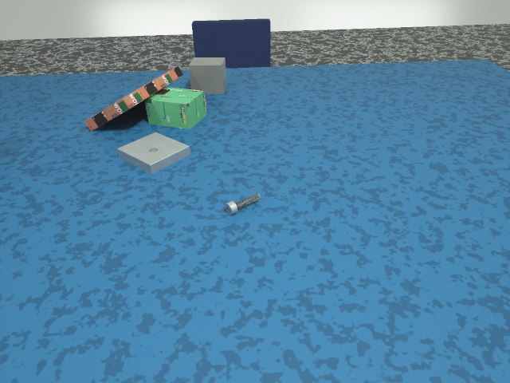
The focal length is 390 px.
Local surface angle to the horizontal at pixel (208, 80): 90 degrees
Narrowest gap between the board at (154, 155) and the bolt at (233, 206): 10.8 centimeters
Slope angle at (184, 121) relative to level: 90 degrees
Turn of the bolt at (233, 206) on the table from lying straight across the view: 36 degrees
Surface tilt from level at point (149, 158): 1 degree
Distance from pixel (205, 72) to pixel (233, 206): 32.1 centimeters
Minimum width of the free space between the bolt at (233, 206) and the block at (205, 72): 29.5 centimeters
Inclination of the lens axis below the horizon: 34 degrees
